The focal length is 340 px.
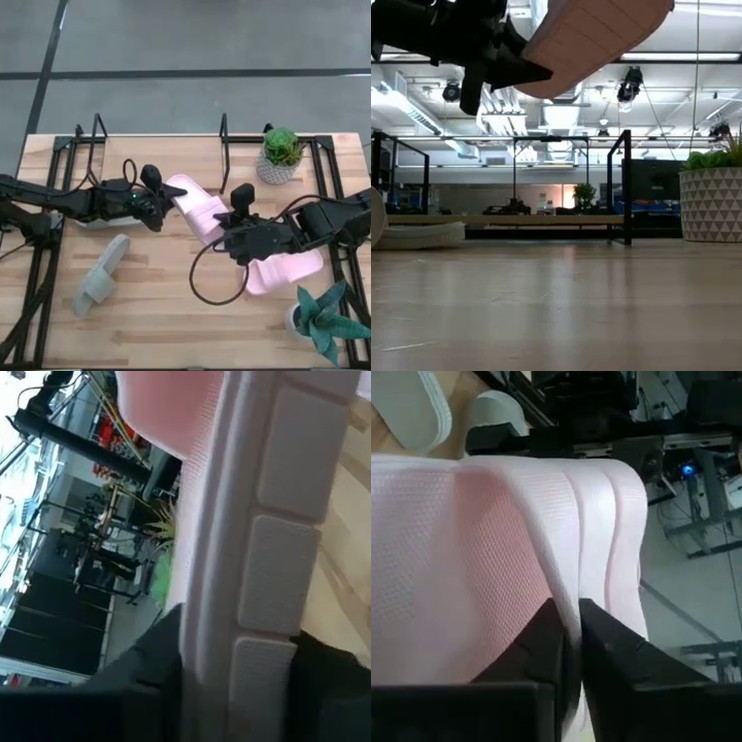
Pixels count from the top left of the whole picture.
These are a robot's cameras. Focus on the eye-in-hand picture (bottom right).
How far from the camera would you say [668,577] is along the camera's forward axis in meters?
3.160

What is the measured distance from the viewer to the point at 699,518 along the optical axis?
11.239 feet

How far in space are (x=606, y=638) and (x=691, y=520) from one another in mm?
3730

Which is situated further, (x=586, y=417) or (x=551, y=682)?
(x=586, y=417)

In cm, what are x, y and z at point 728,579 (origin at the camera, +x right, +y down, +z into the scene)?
(233.6, 31.5, 465.3)

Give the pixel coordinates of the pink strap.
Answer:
[475,557]

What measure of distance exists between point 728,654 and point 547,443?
3.116 metres

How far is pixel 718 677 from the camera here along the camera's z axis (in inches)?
112.33

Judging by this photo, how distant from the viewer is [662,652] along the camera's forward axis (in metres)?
0.069

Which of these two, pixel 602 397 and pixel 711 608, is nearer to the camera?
pixel 602 397

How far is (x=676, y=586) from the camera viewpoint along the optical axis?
3249mm

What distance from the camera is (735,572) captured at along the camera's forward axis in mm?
4789

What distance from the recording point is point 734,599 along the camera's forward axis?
4.602 meters

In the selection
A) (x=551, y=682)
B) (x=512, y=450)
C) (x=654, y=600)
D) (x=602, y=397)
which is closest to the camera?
(x=551, y=682)

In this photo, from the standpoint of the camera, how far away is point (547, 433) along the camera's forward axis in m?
0.223

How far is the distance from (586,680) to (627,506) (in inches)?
2.62

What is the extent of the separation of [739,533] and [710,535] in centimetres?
30.0

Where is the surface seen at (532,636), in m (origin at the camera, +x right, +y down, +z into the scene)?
(-0.006, 0.018, 0.078)
